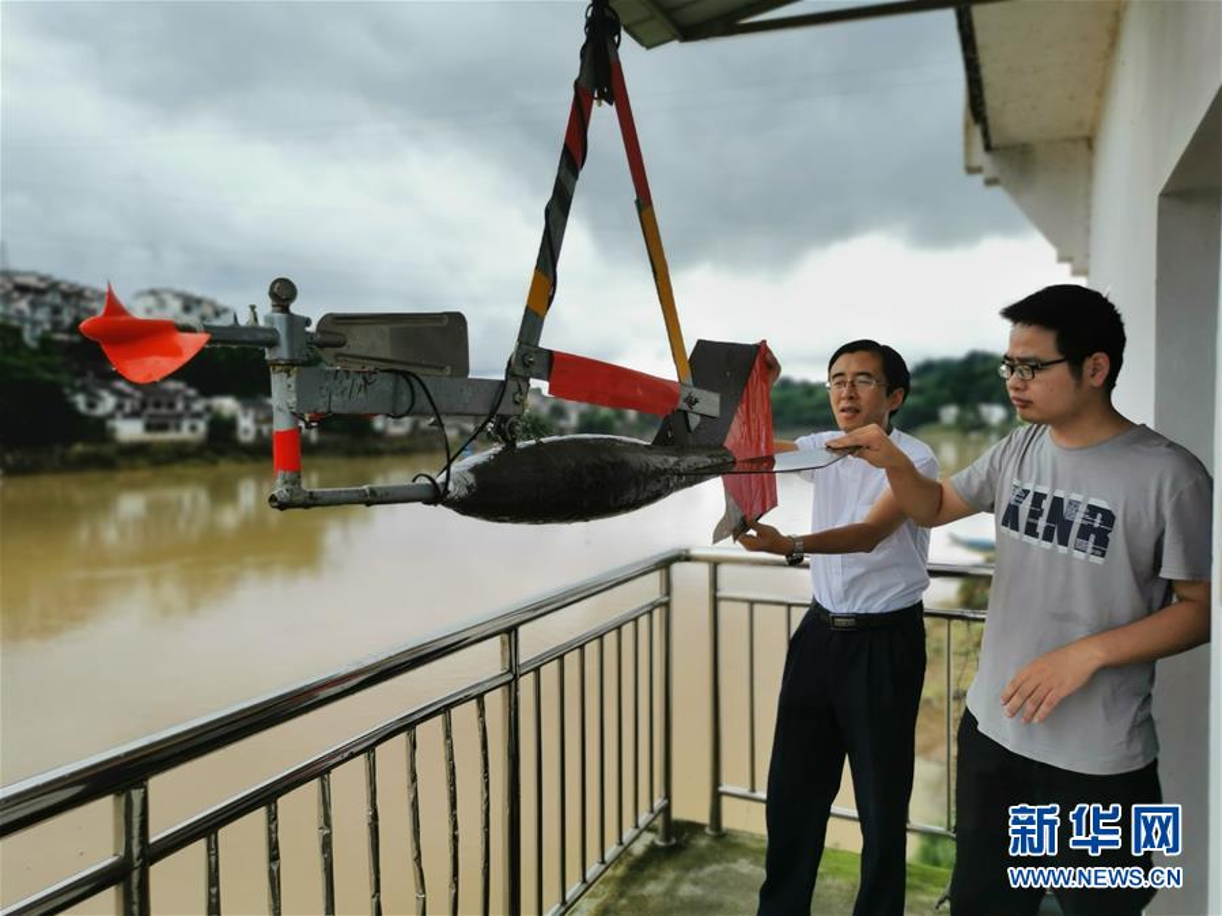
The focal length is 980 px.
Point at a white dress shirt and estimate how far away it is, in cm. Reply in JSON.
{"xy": [851, 507], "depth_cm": 249.2}
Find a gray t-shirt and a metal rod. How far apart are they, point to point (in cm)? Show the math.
Gray t-shirt: at (1084, 578), depth ≈ 192.6 cm
Metal rod: at (311, 771), depth ≈ 186.0 cm
Gap across the image ≈ 153.8 cm
Depth gap = 192.6 - 186.0 = 6.6 cm
Total distance = sqrt(gap across the image^2 + depth gap^2) = sqrt(153.8^2 + 6.6^2) = 153.9 cm
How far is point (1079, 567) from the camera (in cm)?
193.0
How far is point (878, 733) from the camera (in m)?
2.358
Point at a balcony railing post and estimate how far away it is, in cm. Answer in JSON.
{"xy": [666, 714], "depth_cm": 351.2}
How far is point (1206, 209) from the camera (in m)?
2.294
